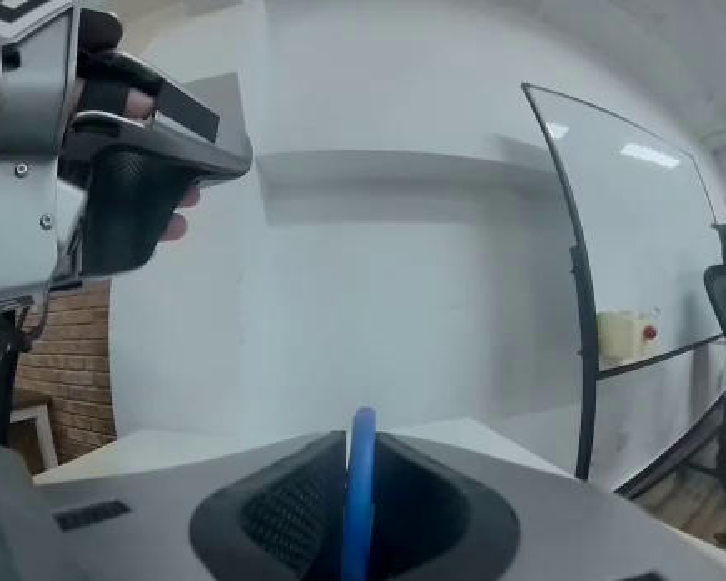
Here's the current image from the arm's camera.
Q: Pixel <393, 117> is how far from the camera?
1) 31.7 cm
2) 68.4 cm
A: 2
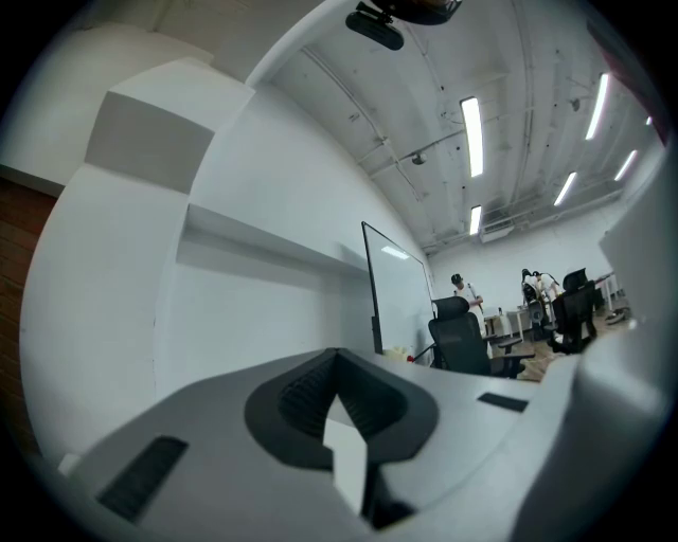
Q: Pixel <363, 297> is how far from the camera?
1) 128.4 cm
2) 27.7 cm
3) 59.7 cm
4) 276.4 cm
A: 1
